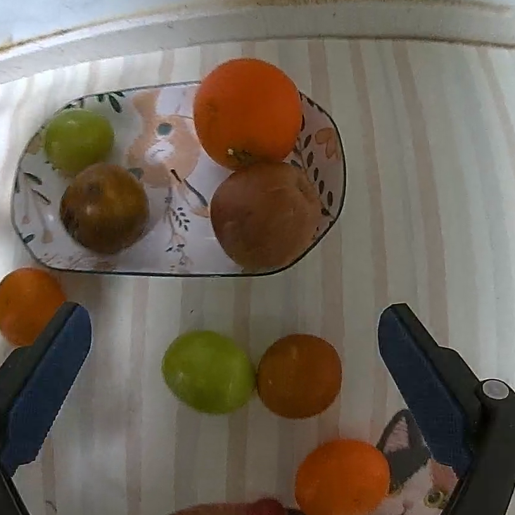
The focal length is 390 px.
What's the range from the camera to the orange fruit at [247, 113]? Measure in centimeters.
Roughly 23.8cm
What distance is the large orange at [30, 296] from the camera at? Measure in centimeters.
Roughly 25.3cm
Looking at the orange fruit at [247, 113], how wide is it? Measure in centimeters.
Roughly 7.0cm
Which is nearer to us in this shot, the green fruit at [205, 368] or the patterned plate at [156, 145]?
The green fruit
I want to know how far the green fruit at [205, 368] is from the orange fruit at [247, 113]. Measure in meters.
Roughly 0.157m
